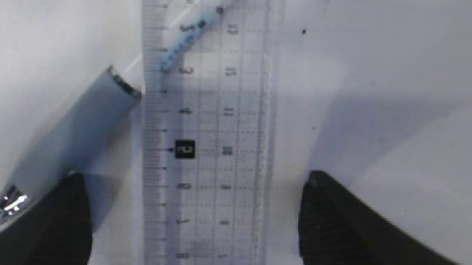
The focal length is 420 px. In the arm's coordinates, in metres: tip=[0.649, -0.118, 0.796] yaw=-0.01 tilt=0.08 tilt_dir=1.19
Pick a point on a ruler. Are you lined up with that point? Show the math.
Ruler: pixel (207, 110)
Where the gripper would land: (193, 184)
Gap right in the image ≈ 0.004 m
Gap up in the image ≈ 0.026 m
Image right, in the arm's axes = (cos(yaw), sin(yaw)) = (cos(-0.01), sin(-0.01)) = (1.000, -0.010)
Image up, in the arm's axes = (-sin(yaw), cos(yaw)) = (0.010, 1.000)
Move = gap right × image right + gap up × image up = 0.004 × (1.000, -0.010) + 0.026 × (0.010, 1.000) = (0.004, 0.026) m
Target = tip + move = (0.649, -0.118) + (0.004, 0.026) = (0.653, -0.092) m
Distance to move = √(0.004² + 0.026²) = 0.026 m
Lined up (within 0.02 m)? 0.026 ≥ 0.02, so no
